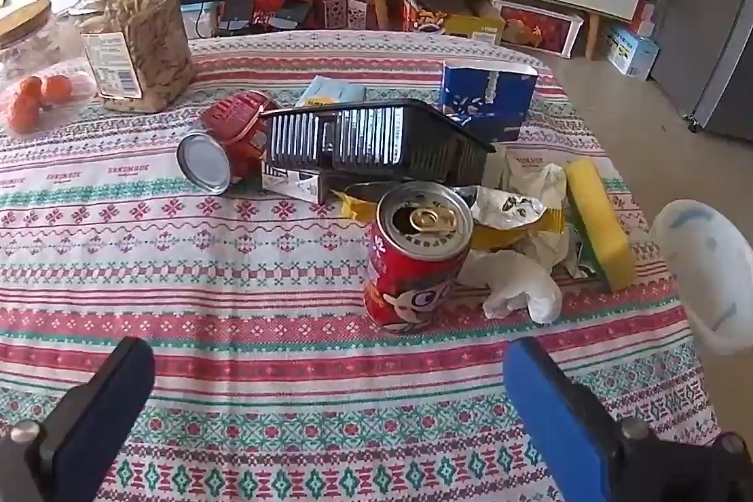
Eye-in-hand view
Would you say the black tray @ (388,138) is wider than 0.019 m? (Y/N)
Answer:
Y.
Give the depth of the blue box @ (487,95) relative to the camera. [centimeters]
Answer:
36.0
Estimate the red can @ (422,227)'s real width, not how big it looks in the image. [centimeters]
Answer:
4.6
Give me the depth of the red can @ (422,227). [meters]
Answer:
0.197
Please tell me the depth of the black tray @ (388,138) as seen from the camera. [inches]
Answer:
7.5
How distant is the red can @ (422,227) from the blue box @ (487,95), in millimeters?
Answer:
229
